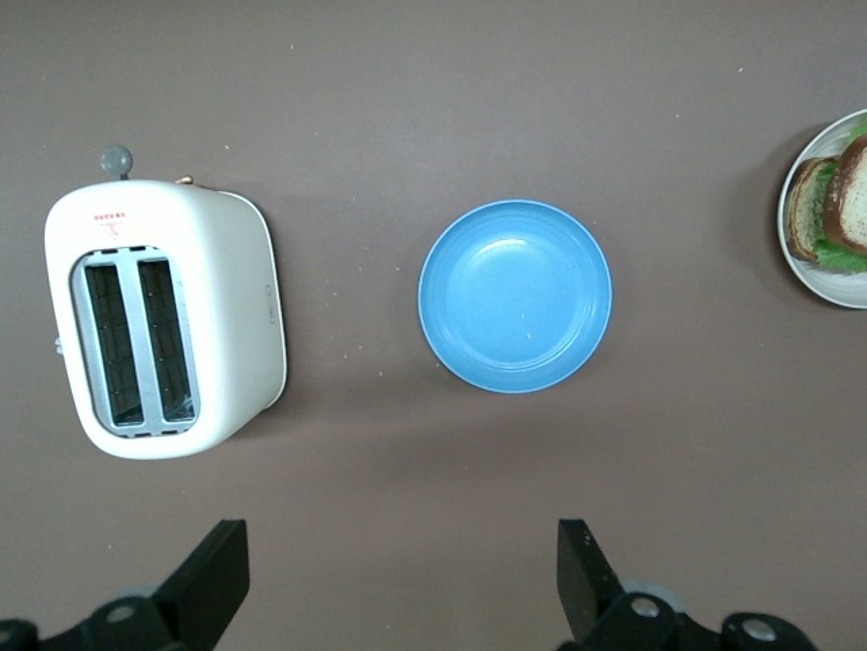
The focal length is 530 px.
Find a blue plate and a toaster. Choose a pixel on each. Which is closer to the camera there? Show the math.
Blue plate: pixel (516, 278), depth ≈ 55.3 cm
Toaster: pixel (164, 271), depth ≈ 41.9 cm
Comparison: 41.9 < 55.3
Closer: toaster
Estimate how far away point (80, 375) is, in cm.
41.1
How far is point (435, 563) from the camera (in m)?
0.61
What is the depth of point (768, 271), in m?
0.56
